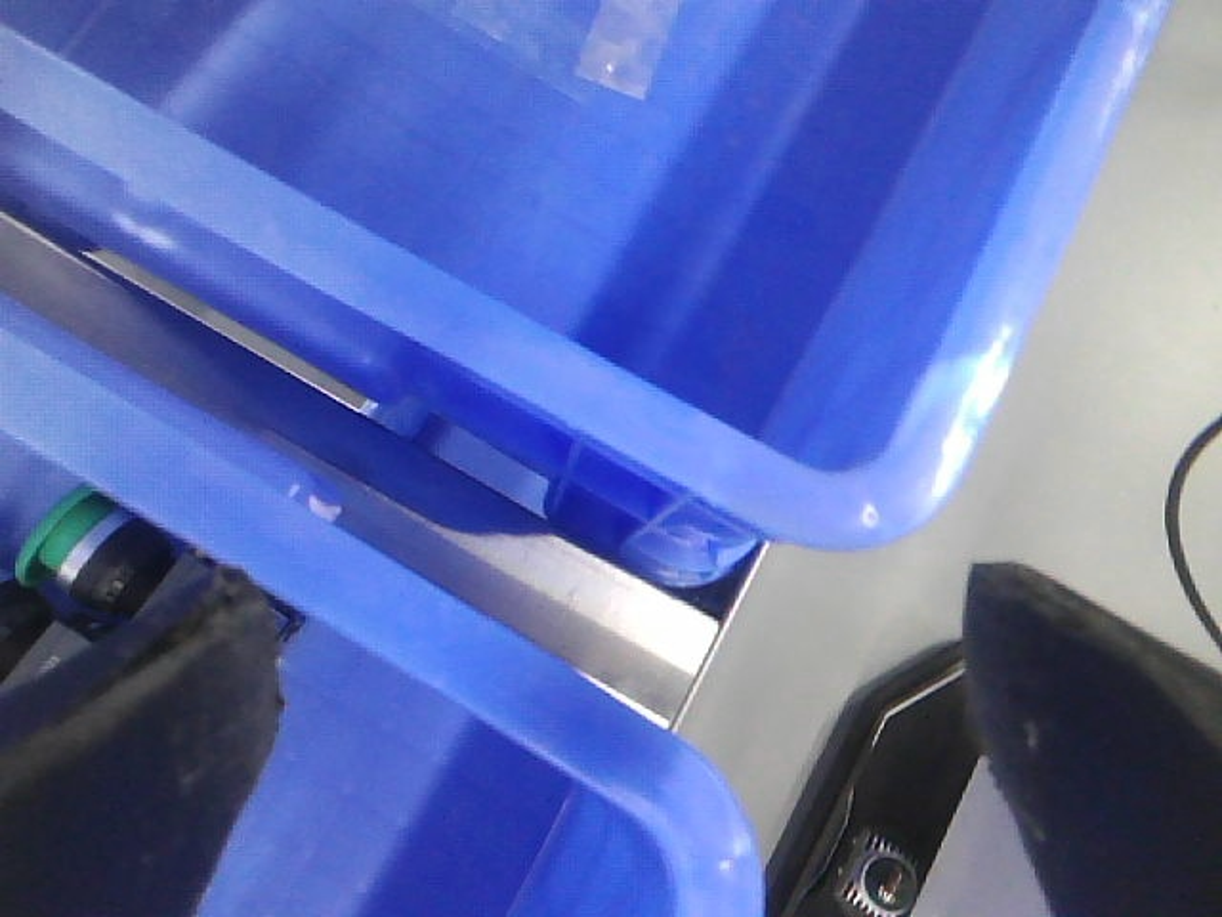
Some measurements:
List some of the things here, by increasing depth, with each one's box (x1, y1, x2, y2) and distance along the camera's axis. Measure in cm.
1. blue plastic bin: [0, 296, 762, 917], 30.6 cm
2. blue plastic bin: [0, 0, 1167, 585], 36.0 cm

